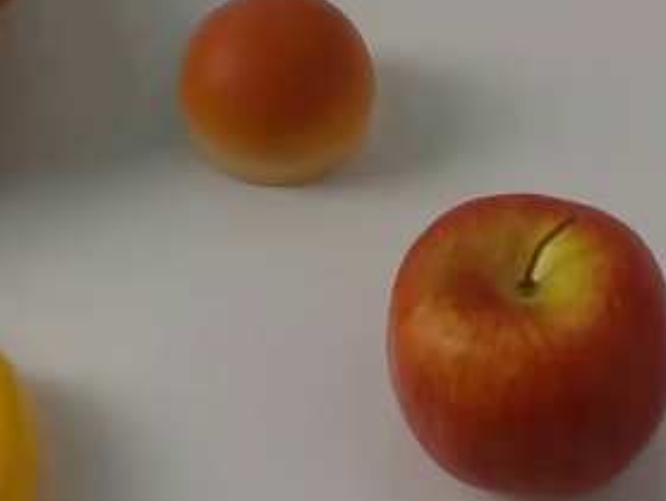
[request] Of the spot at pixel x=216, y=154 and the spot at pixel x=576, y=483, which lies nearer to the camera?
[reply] The spot at pixel x=576, y=483
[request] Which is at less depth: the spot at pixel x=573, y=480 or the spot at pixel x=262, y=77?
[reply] The spot at pixel x=573, y=480
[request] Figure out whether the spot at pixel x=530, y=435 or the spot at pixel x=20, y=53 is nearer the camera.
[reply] The spot at pixel x=530, y=435
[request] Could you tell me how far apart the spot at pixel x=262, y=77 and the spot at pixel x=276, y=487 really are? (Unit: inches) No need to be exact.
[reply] 5 inches
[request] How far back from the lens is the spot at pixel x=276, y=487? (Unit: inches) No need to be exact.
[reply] 17 inches
